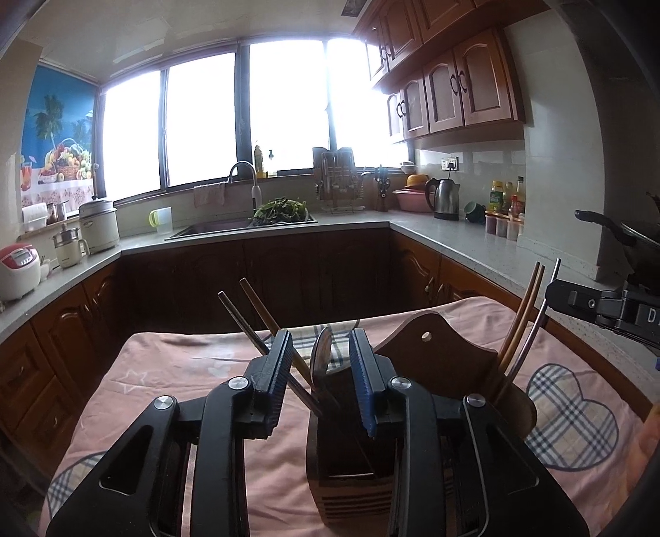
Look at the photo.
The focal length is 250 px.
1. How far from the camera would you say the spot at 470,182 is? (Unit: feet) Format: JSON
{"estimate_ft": 4.0}
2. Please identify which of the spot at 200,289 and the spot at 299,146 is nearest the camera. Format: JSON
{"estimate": "spot at 200,289"}
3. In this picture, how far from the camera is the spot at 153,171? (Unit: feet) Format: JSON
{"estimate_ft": 5.2}
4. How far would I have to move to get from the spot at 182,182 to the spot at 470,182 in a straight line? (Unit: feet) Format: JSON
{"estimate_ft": 6.5}
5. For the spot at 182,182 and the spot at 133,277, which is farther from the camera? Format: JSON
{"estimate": "spot at 182,182"}
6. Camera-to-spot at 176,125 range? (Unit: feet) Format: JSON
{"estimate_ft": 5.0}
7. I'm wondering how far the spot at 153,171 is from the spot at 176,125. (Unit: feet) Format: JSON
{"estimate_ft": 1.3}
